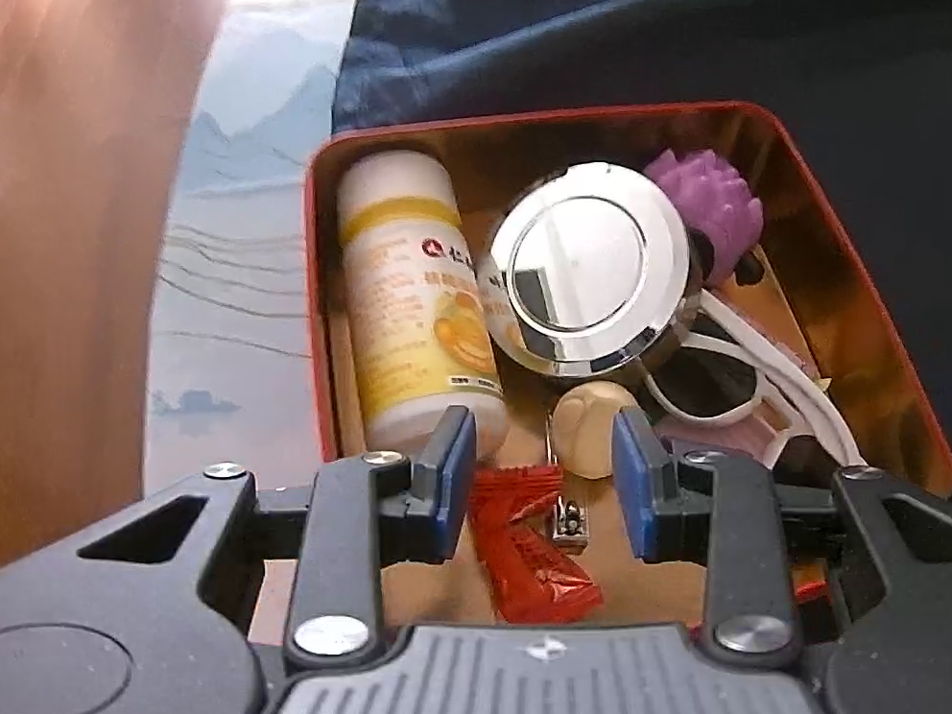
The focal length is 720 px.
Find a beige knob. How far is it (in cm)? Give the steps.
Pixel: (590, 424)
Endpoints: (569, 473), (607, 382)
Apparent size = √((607 − 569)² + (473 − 382)²) = 99 px
Real size ≈ 3.1 cm
Depth = focal length × real size / apparent size = 720 × 3.1 / 99 = 22.5 cm
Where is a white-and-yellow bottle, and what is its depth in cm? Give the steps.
Pixel: (416, 304)
Endpoints: (347, 319), (480, 297)
Apparent size = √((480 − 347)² + (319 − 297)²) = 135 px
Real size ≈ 4.3 cm
Depth = focal length × real size / apparent size = 720 × 4.3 / 135 = 22.9 cm
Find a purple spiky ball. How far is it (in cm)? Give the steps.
Pixel: (710, 208)
Endpoints: (685, 153), (741, 259)
Apparent size = √((741 − 685)² + (259 − 153)²) = 120 px
Real size ≈ 4.6 cm
Depth = focal length × real size / apparent size = 720 × 4.6 / 120 = 27.6 cm
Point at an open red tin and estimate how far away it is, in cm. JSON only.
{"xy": [832, 303], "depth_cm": 25.4}
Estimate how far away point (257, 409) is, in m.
0.245
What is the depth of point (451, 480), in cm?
11.2
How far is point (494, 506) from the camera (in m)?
0.210
